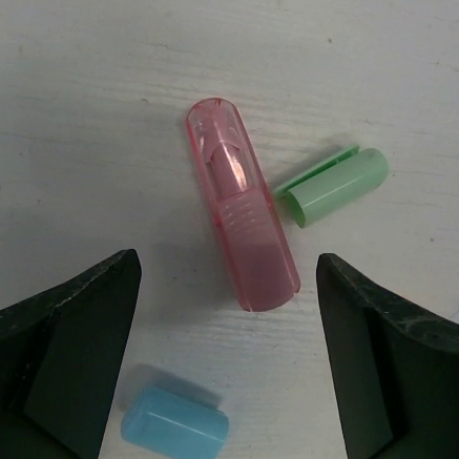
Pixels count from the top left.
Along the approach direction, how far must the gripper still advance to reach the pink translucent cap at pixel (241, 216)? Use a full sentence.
The gripper's remaining advance to be level with the pink translucent cap at pixel (241, 216) is 1.7 cm.
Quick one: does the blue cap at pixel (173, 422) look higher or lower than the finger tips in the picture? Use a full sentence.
In the picture, the blue cap at pixel (173, 422) appears lower than the finger tips.
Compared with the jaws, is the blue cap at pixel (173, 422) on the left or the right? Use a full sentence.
To bring the tool in line with the blue cap at pixel (173, 422), nudge it left.
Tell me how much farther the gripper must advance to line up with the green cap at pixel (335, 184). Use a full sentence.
Only counting the approach direction, the green cap at pixel (335, 184) is forward of the fingertip plane by 2.6 cm.
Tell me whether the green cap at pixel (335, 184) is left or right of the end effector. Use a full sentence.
Relative to the gripper, the green cap at pixel (335, 184) is on the right.
